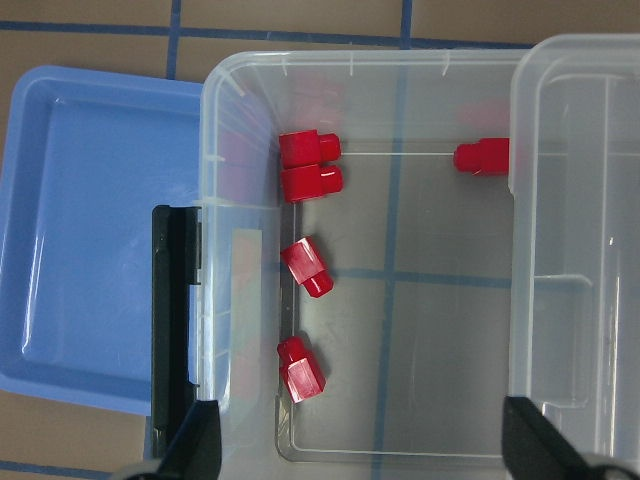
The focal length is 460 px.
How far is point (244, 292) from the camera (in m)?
0.359
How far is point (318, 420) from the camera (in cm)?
47.0
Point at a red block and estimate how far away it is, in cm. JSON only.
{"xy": [301, 372], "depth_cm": 43.9}
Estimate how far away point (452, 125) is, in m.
0.416
